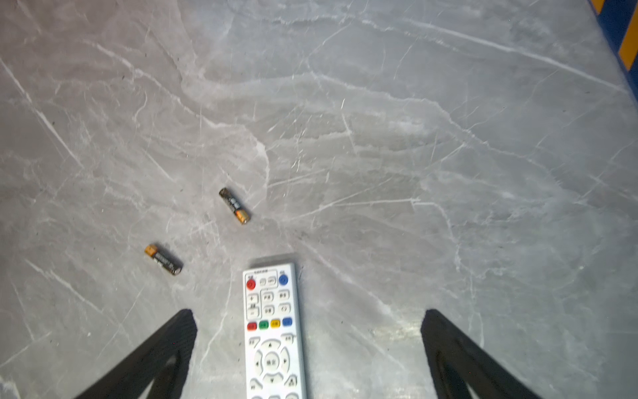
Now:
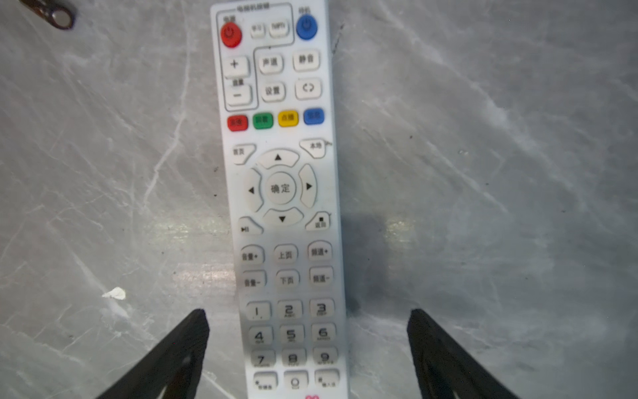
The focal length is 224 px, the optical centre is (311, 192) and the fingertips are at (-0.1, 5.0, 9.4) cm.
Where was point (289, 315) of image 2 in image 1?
out of view
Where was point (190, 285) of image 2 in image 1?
out of view
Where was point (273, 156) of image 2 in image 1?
[268, 344]
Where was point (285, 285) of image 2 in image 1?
out of view
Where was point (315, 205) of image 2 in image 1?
[288, 371]
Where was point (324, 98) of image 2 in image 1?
[291, 312]
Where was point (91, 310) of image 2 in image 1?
out of view
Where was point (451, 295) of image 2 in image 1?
out of view
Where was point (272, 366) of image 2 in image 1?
out of view
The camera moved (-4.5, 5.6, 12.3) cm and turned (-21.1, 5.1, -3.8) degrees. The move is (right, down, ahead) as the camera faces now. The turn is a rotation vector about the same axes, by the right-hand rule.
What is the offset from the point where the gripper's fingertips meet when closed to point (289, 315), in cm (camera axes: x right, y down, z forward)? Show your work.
Match in image 1: out of view, so can't triangulate
Depth ≈ 9.9 cm
Right of the camera ≈ -1.0 cm
Down from the camera ≈ 5.1 cm
Offset = (right, down, depth) - fingertips = (-1.0, 5.1, 9.9) - (-0.1, 5.0, 9.4) = (-0.9, 0.1, 0.5) cm
Between the fingers? yes
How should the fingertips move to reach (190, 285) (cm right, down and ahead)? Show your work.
Match in image 1: out of view, so can't triangulate
Depth ≈ 12.3 cm
Right of the camera ≈ -6.6 cm
Down from the camera ≈ 4.8 cm
Offset = (right, down, depth) - fingertips = (-6.6, 4.8, 12.3) - (-0.1, 5.0, 9.4) = (-6.5, -0.2, 2.9) cm
Between the fingers? no
